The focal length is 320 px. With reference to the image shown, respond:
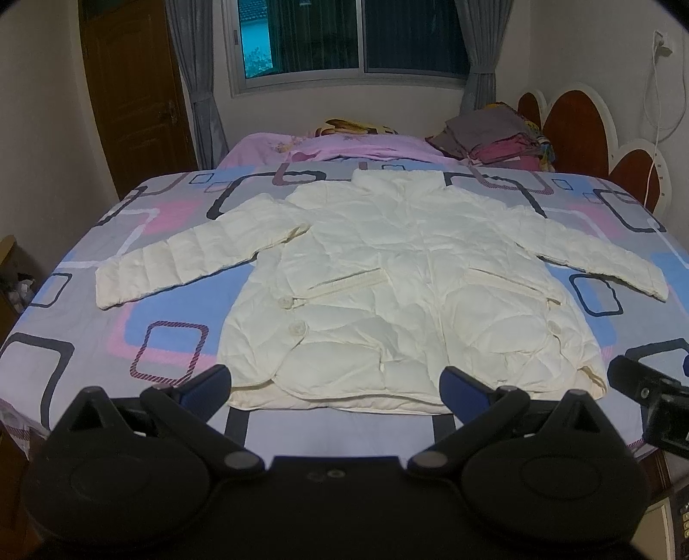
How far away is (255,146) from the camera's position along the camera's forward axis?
1.34m

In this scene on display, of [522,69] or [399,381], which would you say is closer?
[399,381]

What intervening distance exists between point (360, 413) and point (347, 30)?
2264 millimetres

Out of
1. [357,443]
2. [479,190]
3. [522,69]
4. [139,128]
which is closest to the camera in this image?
[357,443]

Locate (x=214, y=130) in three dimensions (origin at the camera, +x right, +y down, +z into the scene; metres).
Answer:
(-0.843, -1.106, 1.881)

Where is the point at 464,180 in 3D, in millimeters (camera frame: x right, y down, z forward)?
(350, -311, 804)

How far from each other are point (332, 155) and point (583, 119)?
4.649 ft

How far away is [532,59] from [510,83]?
286mm

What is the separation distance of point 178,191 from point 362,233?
575 millimetres

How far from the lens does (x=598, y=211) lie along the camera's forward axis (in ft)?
2.26

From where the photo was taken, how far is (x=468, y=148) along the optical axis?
156.3 cm

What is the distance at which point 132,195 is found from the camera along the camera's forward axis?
0.82 meters

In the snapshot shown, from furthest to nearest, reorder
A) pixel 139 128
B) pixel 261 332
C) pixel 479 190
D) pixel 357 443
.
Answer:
pixel 139 128
pixel 479 190
pixel 261 332
pixel 357 443

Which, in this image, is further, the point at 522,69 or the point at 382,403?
the point at 522,69

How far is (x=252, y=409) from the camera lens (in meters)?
0.34

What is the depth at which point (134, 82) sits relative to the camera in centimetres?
162.4

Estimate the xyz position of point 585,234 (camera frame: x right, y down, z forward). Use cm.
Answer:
(58.3, -13.9, 58.2)

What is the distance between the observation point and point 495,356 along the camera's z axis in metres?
0.35

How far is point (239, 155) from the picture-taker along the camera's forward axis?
135.5 centimetres

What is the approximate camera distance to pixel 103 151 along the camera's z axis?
1.96m

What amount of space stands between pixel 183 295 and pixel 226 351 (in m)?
0.18

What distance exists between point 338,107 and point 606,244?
74.25 inches

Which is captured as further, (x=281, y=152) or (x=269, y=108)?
(x=269, y=108)
